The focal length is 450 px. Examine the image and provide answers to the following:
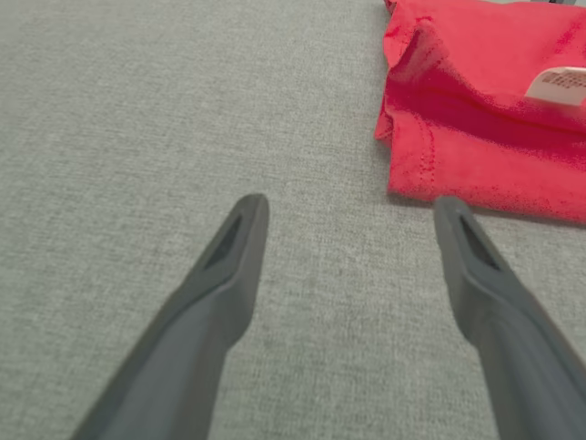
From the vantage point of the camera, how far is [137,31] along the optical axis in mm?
276

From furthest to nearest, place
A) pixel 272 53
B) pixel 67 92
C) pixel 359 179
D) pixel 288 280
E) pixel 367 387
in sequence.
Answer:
1. pixel 272 53
2. pixel 67 92
3. pixel 359 179
4. pixel 288 280
5. pixel 367 387

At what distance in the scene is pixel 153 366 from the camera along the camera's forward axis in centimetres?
7.0

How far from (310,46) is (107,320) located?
0.613ft

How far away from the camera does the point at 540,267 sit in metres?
0.155

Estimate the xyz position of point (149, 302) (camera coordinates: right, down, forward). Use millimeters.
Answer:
(-45, 26, 154)

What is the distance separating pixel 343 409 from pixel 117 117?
0.161 metres

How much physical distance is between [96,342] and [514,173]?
6.25 inches

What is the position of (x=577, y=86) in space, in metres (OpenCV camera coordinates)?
(0.114, -0.053, 0.160)

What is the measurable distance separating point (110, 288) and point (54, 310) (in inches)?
0.66

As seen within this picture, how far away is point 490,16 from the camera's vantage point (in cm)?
26.5

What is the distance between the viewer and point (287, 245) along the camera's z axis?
0.165 meters

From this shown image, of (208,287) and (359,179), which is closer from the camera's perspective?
(208,287)

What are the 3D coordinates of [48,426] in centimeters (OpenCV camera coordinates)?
(-6.4, 5.5, 13.4)

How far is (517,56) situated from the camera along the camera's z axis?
24.1 centimetres

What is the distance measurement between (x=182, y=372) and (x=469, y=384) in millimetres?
96

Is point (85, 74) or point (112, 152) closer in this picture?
point (112, 152)

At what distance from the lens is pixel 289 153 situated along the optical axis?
0.196 meters

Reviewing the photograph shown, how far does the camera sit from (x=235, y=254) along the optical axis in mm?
88

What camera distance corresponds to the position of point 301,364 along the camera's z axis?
139 mm

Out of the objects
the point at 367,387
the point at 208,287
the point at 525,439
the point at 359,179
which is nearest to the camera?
the point at 525,439

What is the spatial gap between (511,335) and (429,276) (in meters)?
0.087

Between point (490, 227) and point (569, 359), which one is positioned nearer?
point (569, 359)
